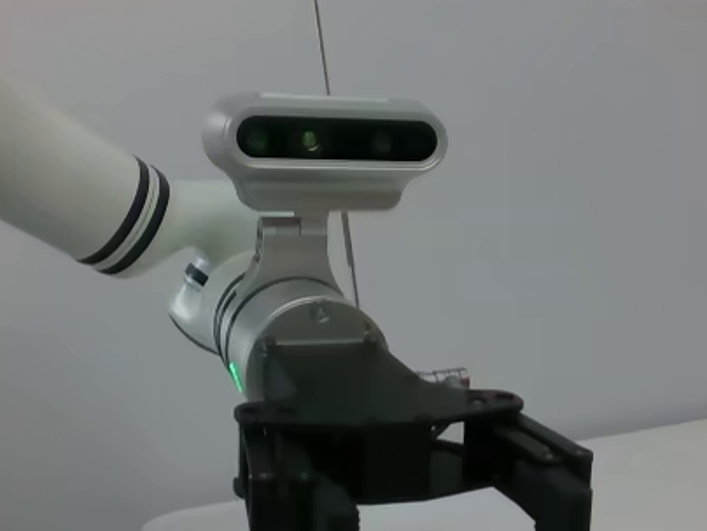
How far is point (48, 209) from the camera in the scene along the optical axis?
0.488m

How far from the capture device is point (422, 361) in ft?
2.886

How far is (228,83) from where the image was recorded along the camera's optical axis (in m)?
0.855

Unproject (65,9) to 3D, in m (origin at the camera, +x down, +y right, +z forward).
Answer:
(-0.199, -0.224, 0.837)

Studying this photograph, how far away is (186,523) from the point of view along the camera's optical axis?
81.5 cm

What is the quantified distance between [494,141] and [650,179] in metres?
0.137

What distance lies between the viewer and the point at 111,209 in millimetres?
499

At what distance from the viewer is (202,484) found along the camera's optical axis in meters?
0.852

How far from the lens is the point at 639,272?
0.895 metres

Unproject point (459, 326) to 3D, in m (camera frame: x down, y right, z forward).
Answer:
(0.051, 0.089, 0.882)

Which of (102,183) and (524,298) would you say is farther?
(524,298)

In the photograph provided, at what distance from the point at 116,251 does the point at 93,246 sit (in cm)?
1.2

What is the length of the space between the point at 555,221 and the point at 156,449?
0.377m

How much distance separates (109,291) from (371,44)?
0.289 m

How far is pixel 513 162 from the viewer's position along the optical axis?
2.897ft

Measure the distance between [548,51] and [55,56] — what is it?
15.59 inches

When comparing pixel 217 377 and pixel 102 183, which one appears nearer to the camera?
pixel 102 183

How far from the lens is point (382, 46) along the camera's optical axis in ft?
2.843

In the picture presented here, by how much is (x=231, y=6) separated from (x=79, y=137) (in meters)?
0.386

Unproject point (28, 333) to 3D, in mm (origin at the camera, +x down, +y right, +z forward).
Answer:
(53, -253, 828)

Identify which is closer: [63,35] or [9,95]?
[9,95]
